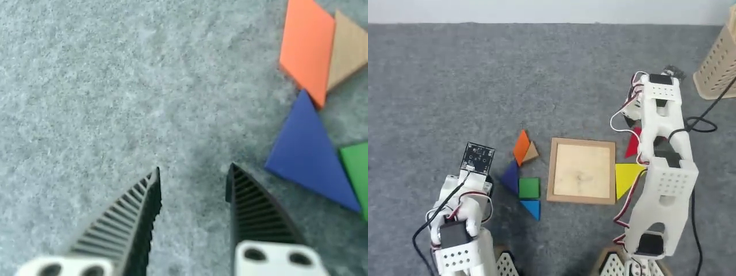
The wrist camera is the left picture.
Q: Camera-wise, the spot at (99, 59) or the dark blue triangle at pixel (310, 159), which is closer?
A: the dark blue triangle at pixel (310, 159)
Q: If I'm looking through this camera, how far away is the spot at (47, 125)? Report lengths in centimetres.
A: 19.3 cm
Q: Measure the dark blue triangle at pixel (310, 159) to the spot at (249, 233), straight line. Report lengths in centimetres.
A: 5.7 cm
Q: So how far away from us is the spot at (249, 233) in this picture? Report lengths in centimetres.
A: 8.8 cm
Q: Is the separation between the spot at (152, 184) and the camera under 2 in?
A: nope
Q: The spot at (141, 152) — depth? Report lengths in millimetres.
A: 162 mm
